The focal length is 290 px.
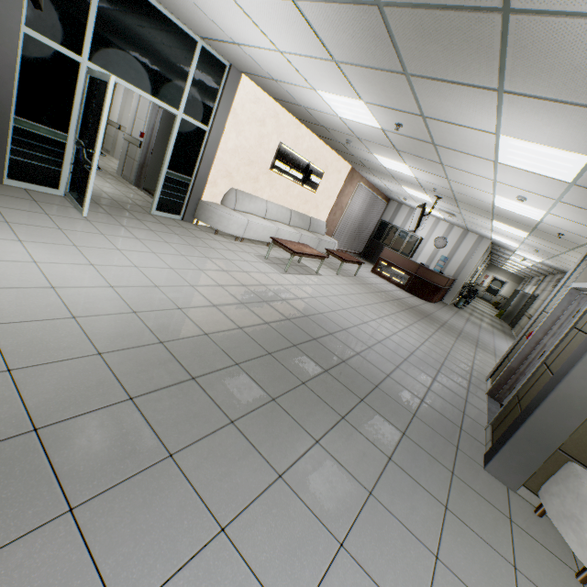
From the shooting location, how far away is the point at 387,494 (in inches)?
85.2

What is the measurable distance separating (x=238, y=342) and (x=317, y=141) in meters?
7.71

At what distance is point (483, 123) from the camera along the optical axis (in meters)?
3.55

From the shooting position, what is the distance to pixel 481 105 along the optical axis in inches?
126

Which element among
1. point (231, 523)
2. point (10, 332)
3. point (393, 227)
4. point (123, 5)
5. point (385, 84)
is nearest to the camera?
point (231, 523)

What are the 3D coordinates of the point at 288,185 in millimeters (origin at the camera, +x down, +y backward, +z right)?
(-3247, -8844, -152)

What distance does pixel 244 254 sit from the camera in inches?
254

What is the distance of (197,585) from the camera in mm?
1276

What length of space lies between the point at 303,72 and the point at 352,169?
6.83 metres

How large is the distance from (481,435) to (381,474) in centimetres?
211

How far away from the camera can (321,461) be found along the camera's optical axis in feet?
7.14

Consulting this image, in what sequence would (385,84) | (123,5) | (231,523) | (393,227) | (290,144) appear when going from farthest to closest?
(393,227), (290,144), (123,5), (385,84), (231,523)

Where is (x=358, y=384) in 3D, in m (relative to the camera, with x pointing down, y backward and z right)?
(1.07, -3.44, 0.76)

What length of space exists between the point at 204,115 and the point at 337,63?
10.7 ft

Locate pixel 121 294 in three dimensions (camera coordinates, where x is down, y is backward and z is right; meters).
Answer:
(0.01, -3.03, -1.77)

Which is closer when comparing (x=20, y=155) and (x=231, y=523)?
(x=231, y=523)

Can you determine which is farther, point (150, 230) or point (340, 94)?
point (150, 230)

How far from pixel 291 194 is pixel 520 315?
15.3 metres

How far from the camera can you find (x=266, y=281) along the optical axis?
544cm

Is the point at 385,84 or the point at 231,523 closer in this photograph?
the point at 231,523

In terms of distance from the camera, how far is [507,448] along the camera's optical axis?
113 inches

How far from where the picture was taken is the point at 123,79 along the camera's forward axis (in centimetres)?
473

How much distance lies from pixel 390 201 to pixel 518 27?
13.8 metres
